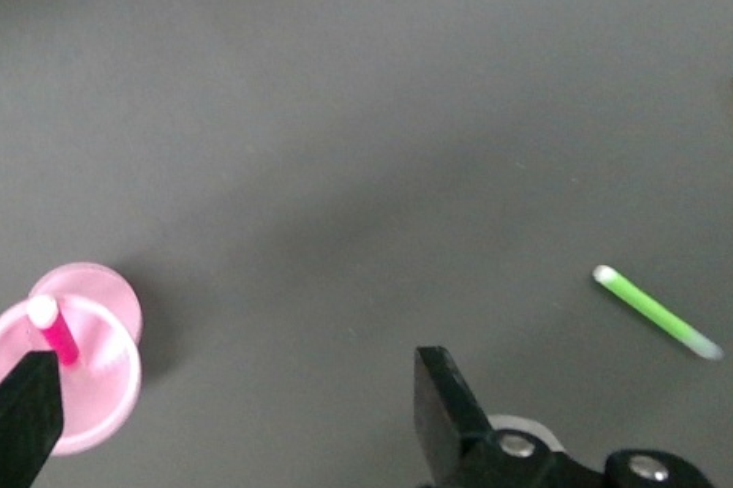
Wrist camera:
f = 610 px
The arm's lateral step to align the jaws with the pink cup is 0.11 m left.
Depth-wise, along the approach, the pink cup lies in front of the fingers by 0.24 m.
